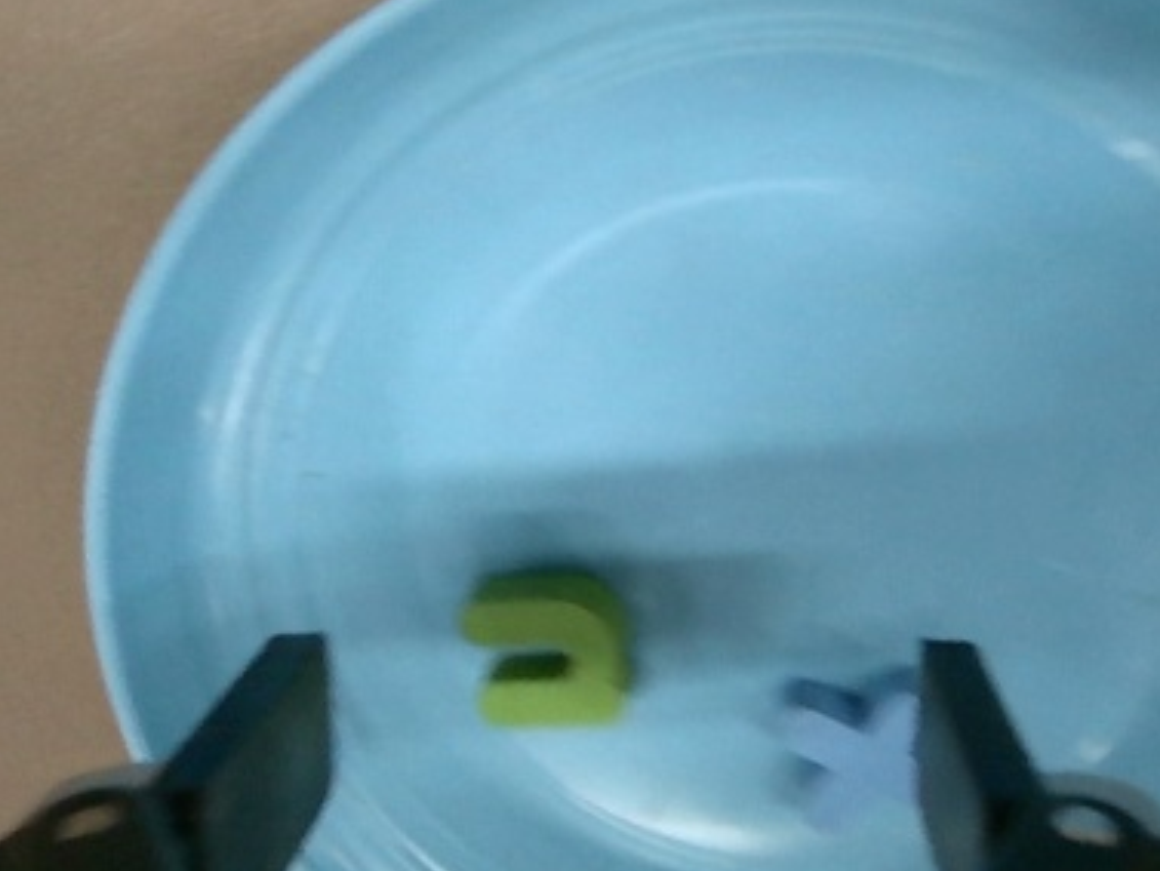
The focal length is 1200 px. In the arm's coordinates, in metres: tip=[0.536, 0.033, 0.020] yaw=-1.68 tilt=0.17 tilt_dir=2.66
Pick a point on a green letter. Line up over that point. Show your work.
Green letter: at (552, 644)
Spot straight below the gripper: (636, 646)
Offset right in the picture ≈ -0.012 m
Offset up in the picture ≈ 0.002 m
Picture right, in the arm's axes = (cos(yaw), sin(yaw)) = (cos(-1.68), sin(-1.68)) = (-0.109, -0.994)
Picture up, in the arm's axes = (-sin(yaw), cos(yaw)) = (0.994, -0.109)
Move = offset right × picture right + offset up × picture up = -0.012 × (-0.109, -0.994) + 0.002 × (0.994, -0.109) = (0.003, 0.012) m
New position = tip + move = (0.536, 0.033) + (0.003, 0.012) = (0.539, 0.045) m
Distance to move = √(0.003² + 0.012²) = 0.012 m
Lined up to begin with (within 0.02 m)? 0.012 < 0.02, so yes
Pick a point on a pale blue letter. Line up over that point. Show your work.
Pale blue letter: at (844, 743)
Spot straight below the gripper: (636, 646)
Offset right in the picture ≈ 0.032 m
Offset up in the picture ≈ -0.016 m
Picture right, in the arm's axes = (cos(yaw), sin(yaw)) = (cos(-1.68), sin(-1.68)) = (-0.109, -0.994)
Picture up, in the arm's axes = (-sin(yaw), cos(yaw)) = (0.994, -0.109)
Move = offset right × picture right + offset up × picture up = 0.032 × (-0.109, -0.994) + (-0.016) × (0.994, -0.109) = (-0.019, -0.030) m
New position = tip + move = (0.536, 0.033) + (-0.019, -0.030) = (0.517, 0.003) m
Distance to move = √((-0.019)² + (-0.030)²) = 0.036 m
Lined up to begin with (within 0.02 m)? 0.036 ≥ 0.02, so no
